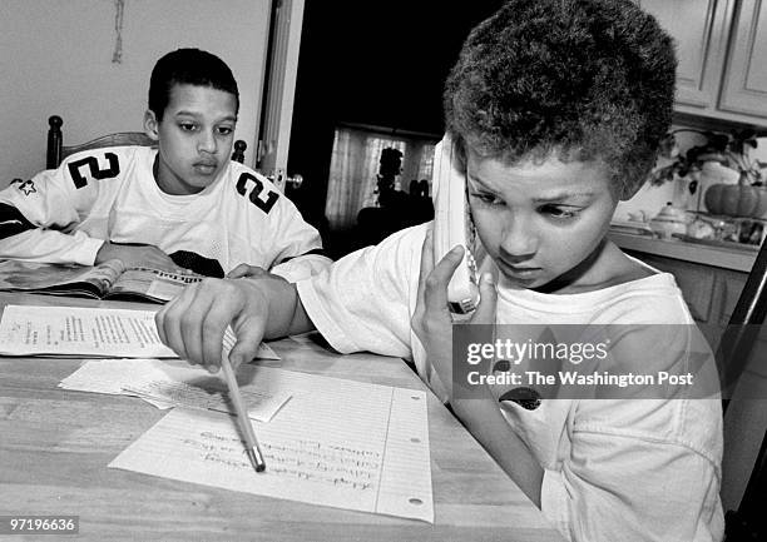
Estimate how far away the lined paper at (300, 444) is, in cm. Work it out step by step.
Edge pixels: (108, 464), (435, 515)
True span ≈ 23.5 cm
Span in pixels = sqrt((435 - 108)^2 + (515 - 464)^2) = 331 px
Focal length ≈ 630 px
Distance = focal length * true span / span in pixels = 630 * 23.5 / 331 = 44.7 cm
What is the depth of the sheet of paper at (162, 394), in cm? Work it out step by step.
Edge pixels: (70, 374), (289, 401)
True span ≈ 19.7 cm
Span in pixels = sqrt((289 - 70)^2 + (401 - 374)^2) = 221 px
Distance = focal length * true span / span in pixels = 630 * 19.7 / 221 = 56.2 cm
